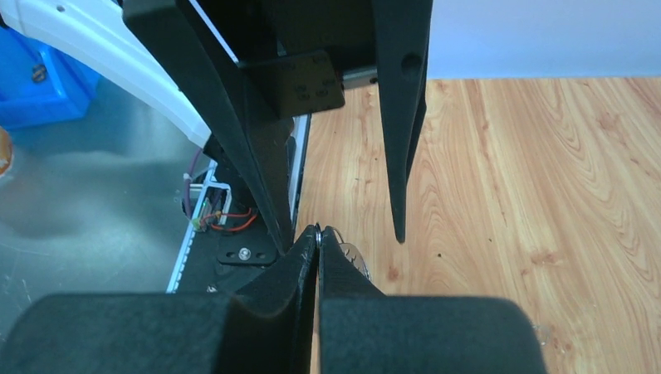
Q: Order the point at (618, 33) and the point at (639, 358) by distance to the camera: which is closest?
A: Looks like the point at (639, 358).
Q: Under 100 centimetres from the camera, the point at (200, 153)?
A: yep
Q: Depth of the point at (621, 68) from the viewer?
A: It's roughly 60.6 centimetres from the lens.
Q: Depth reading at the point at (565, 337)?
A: Somewhere near 34.0 centimetres.
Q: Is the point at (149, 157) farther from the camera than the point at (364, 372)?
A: yep
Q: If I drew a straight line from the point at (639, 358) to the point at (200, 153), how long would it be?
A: I get 55.4 centimetres.
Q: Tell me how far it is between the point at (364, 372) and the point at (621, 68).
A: About 79.4 centimetres, straight-line.
